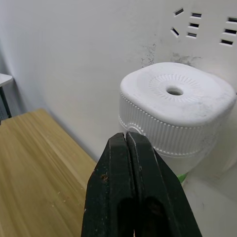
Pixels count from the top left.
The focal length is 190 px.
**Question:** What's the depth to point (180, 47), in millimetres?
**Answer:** 141 mm

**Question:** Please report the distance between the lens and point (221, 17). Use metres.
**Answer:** 0.114 m

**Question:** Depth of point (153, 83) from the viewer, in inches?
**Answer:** 4.3 in

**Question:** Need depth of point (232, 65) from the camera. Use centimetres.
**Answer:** 11.7 cm

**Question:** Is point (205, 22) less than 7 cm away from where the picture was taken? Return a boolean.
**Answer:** false

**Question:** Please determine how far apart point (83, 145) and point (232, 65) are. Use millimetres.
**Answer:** 378 mm

